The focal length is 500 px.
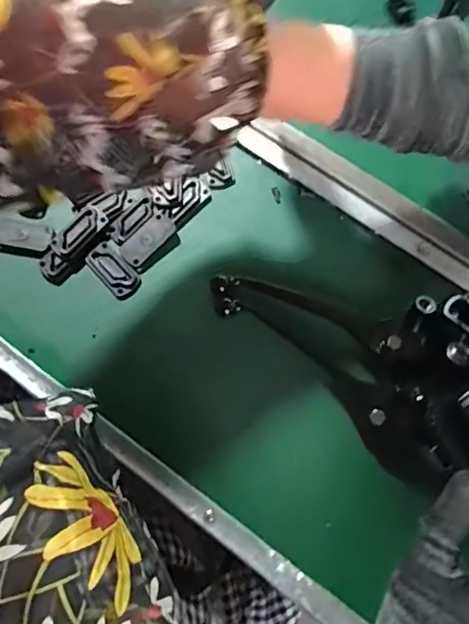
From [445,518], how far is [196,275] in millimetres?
250

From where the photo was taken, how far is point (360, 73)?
297 mm

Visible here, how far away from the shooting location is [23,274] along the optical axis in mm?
419

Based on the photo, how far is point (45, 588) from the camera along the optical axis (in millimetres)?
214

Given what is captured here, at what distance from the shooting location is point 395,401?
346mm

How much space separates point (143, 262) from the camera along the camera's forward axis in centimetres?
41.2

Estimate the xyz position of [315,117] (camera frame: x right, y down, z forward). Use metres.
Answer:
(0.054, -0.127, 0.316)

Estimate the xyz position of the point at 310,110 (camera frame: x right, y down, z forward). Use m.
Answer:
(0.050, -0.130, 0.312)

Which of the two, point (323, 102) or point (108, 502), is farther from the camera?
point (323, 102)

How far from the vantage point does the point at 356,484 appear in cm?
35.6

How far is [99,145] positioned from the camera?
29.2 centimetres

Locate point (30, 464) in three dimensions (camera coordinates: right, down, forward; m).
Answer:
(-0.089, 0.067, 0.228)

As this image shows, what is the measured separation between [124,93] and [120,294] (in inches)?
7.18

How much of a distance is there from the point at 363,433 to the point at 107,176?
24.5 centimetres

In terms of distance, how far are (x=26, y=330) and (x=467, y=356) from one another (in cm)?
33.3

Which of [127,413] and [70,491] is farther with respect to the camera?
[127,413]

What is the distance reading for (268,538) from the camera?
1.175 ft

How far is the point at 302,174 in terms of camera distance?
0.419m

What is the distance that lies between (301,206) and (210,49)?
7.09 inches

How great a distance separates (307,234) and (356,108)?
0.123 meters

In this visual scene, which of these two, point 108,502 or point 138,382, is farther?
point 138,382

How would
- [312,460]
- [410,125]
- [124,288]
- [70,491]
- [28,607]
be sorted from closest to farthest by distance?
[28,607] → [70,491] → [410,125] → [312,460] → [124,288]

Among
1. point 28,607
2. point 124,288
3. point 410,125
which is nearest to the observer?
point 28,607
